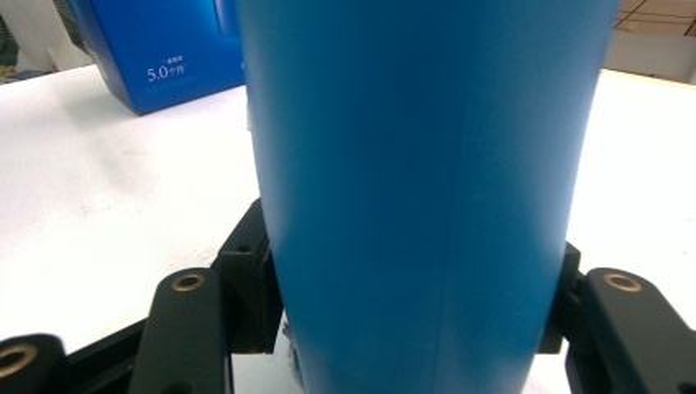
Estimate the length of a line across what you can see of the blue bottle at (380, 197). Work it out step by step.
Physical span ~ 5.1 cm
Opposite edges: (261, 197), (572, 197)
Apparent span = 572 - 261 = 311 px
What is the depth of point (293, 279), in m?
0.065
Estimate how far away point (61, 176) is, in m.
0.285
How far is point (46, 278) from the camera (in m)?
0.200
